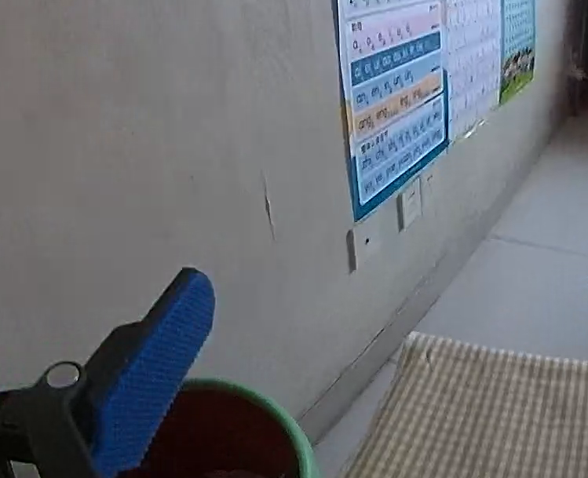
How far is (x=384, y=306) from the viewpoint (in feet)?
3.455

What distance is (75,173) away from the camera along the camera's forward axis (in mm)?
466

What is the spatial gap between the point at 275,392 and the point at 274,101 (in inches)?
19.17

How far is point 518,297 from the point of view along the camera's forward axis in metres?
1.181

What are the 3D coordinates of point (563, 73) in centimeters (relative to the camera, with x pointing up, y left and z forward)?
(76.9, -127.6, 195.1)

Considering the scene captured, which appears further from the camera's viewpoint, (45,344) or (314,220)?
(314,220)

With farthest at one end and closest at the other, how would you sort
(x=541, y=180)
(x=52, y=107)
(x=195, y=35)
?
(x=541, y=180) → (x=195, y=35) → (x=52, y=107)

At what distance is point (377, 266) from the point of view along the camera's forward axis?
0.980 m

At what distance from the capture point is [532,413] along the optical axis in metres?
0.411

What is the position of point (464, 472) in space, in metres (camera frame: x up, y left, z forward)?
(-0.215, -0.135, 0.379)

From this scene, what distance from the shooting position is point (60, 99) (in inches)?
16.84

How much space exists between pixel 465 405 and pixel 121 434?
0.430 metres

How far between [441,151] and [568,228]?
63.3cm

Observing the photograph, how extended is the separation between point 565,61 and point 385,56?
1.714 meters

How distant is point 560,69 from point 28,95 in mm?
2223

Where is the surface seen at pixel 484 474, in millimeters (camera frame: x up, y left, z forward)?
(-218, -151, 371)

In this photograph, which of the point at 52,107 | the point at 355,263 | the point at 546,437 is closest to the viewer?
the point at 546,437

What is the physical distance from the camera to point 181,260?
1.979ft

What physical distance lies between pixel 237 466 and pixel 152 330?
516 millimetres

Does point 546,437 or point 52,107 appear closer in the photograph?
point 546,437

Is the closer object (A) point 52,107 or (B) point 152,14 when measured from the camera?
(A) point 52,107

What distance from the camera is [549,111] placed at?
1.839 m

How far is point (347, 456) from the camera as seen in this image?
903 millimetres
